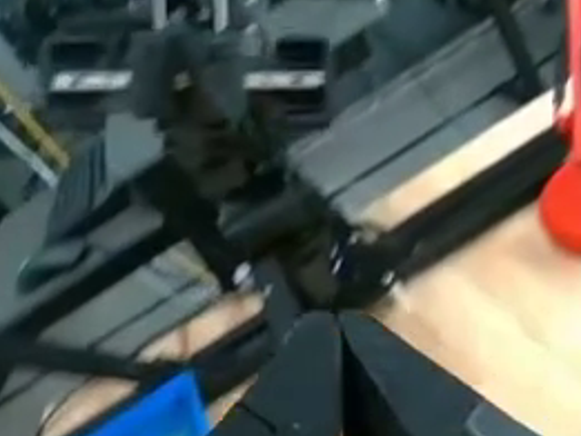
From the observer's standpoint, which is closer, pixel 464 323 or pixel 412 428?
pixel 412 428

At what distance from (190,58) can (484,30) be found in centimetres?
354.4

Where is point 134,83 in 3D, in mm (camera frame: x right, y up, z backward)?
(-100, 86, -454)

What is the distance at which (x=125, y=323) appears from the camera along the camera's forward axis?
2.68m

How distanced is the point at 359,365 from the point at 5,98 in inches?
140.51

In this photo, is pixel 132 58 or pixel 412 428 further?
pixel 132 58

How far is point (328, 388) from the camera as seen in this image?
0.252ft

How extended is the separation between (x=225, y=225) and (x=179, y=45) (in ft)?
0.70

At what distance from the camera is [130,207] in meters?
1.09

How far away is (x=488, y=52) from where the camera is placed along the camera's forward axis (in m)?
3.46

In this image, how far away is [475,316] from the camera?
0.58 metres

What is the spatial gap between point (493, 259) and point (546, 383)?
0.16 m

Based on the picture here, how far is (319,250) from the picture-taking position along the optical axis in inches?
26.05

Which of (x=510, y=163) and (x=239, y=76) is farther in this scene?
(x=510, y=163)

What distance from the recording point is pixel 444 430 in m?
0.07

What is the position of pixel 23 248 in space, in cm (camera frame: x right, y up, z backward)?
(-45.6, -5.1, -120.6)

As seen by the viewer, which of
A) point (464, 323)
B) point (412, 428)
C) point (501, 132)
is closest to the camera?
point (412, 428)

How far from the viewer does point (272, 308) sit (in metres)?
0.69

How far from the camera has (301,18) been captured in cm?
125.0

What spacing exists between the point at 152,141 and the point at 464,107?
2261 millimetres

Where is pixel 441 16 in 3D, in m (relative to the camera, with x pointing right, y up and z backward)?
(0.776, 1.037, -3.700)

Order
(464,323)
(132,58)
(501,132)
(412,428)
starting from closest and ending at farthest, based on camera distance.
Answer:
(412,428) → (132,58) → (464,323) → (501,132)

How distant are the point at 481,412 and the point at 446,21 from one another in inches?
152.23
